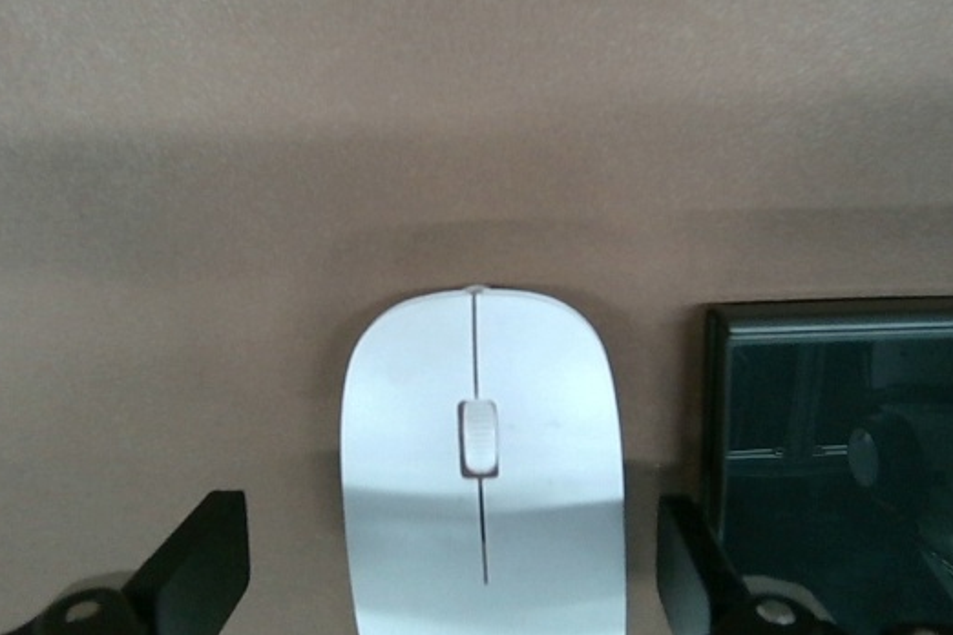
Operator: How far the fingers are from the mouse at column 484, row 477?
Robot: Around 1.5in
